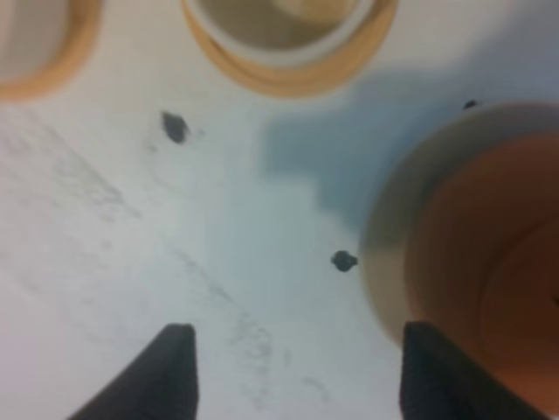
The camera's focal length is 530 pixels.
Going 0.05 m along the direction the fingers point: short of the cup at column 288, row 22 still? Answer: yep
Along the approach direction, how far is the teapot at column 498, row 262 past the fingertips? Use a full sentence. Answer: In the pointing direction, the distance still to close between the jaws and the teapot at column 498, row 262 is 2.4 cm.
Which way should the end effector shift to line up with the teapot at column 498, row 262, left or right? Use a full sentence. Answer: To reach the teapot at column 498, row 262, the hand has to go right.
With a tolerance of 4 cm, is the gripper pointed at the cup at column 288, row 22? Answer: nope
